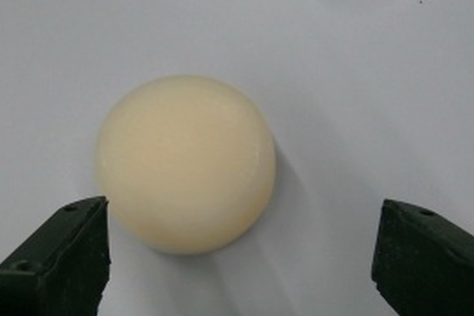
width of the soap near (184, 155) in scene	6.5 cm
viewer distance to the soap near (184, 155)	13.2 cm
